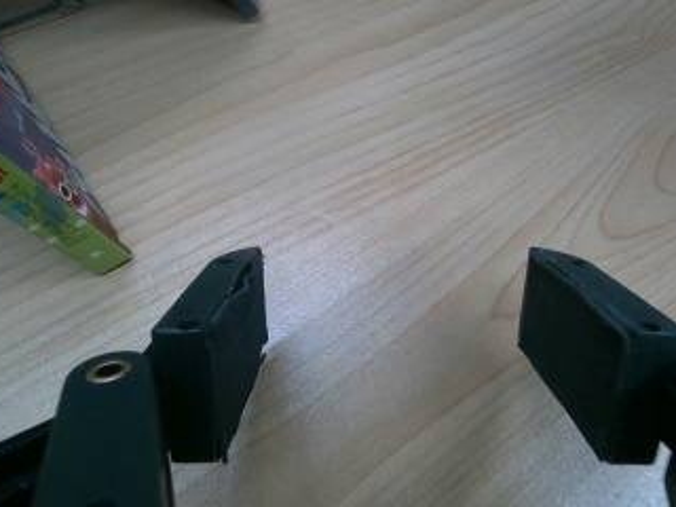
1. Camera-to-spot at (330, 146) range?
The depth is 15.1 centimetres.
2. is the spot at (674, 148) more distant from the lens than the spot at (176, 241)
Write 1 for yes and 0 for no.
1
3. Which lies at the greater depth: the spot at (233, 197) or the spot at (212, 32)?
The more distant is the spot at (212, 32).
